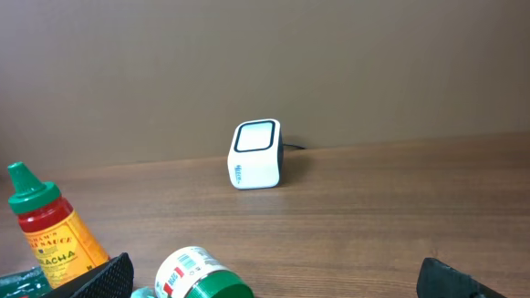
Straight-line range from the fingertips to the green packet: 0.43 meters.
